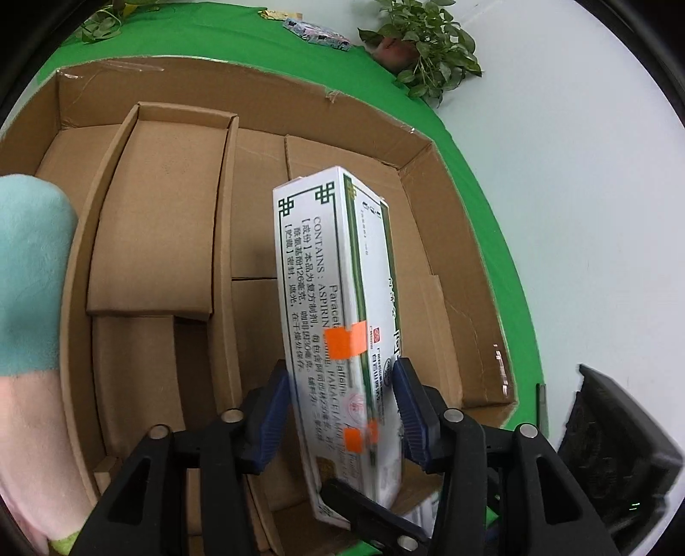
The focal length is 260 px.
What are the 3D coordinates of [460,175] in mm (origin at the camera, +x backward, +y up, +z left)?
(-613, 326, -316)

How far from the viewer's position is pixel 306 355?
0.110 meters

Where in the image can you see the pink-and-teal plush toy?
(30, 321)

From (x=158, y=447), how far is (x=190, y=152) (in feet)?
0.672

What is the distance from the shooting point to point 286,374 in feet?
0.373

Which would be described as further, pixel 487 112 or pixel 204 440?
pixel 487 112

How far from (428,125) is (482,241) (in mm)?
399

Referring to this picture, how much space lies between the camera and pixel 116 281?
0.381 feet

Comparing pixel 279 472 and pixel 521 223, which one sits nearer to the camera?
pixel 279 472

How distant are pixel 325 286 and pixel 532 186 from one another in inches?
29.01

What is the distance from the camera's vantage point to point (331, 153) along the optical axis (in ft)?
0.967

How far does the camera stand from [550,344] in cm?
56.5

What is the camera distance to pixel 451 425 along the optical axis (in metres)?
0.077

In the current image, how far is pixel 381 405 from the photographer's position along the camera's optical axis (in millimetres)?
112

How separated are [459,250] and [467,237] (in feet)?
0.064

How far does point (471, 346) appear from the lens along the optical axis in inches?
11.09

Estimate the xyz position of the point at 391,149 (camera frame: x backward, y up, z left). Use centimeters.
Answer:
(-32.6, 20.4, -6.7)

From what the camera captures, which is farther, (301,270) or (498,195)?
(498,195)
